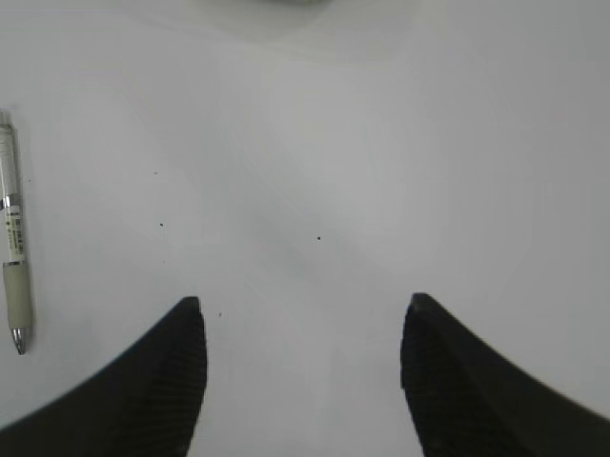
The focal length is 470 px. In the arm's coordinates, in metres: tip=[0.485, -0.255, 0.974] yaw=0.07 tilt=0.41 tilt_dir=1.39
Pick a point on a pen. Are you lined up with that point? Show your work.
Pen: pixel (12, 258)
Spot straight below the gripper: (267, 240)
Offset right in the picture ~ -0.152 m
Offset up in the picture ~ -0.006 m
Picture right, in the arm's axes = (cos(yaw), sin(yaw)) = (cos(0.07), sin(0.07)) = (0.998, 0.070)
Picture up, in the arm's axes = (-sin(yaw), cos(yaw)) = (-0.070, 0.998)
Move = offset right * picture right + offset up * picture up = -0.152 * (0.998, 0.070) + (-0.006) * (-0.070, 0.998) = (-0.151, -0.017) m
Goal = tip + move = (0.485, -0.255) + (-0.151, -0.017) = (0.334, -0.272) m
Length of the move = sqrt((-0.151)**2 + (-0.017)**2) = 0.152 m
Lined up (within 0.02 m)? 0.152 >= 0.02, so no
